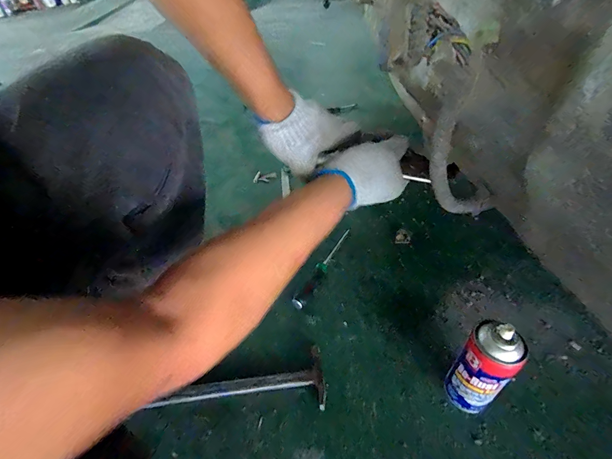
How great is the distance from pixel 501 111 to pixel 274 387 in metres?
0.483

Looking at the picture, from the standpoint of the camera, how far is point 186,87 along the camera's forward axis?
0.362m

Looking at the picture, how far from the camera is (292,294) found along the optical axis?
64.7cm

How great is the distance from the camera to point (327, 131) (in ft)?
1.275

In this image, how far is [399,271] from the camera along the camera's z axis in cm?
69.0

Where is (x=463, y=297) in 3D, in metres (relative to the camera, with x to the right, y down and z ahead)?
(0.314, 0.134, 0.626)

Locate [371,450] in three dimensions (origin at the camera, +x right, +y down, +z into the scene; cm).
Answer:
(9.4, 32.0, 45.7)

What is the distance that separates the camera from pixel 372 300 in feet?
2.133

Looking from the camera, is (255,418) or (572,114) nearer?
(572,114)

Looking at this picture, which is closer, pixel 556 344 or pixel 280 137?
pixel 280 137

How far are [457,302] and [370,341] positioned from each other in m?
0.193

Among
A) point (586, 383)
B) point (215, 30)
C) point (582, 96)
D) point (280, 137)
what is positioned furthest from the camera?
point (586, 383)

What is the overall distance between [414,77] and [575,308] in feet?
1.788

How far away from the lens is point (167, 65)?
1.137 feet

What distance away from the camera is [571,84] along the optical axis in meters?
0.173

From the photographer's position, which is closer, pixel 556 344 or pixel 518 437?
pixel 518 437

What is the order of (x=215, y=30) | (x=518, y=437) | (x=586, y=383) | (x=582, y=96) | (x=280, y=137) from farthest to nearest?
(x=586, y=383), (x=518, y=437), (x=280, y=137), (x=215, y=30), (x=582, y=96)

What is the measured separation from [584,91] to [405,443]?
48.5 centimetres

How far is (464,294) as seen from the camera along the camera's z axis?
630 millimetres

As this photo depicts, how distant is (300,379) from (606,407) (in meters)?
0.461

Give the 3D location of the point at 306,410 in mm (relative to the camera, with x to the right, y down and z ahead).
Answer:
(1, 284, 497)

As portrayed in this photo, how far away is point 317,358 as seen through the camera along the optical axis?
21.75 inches
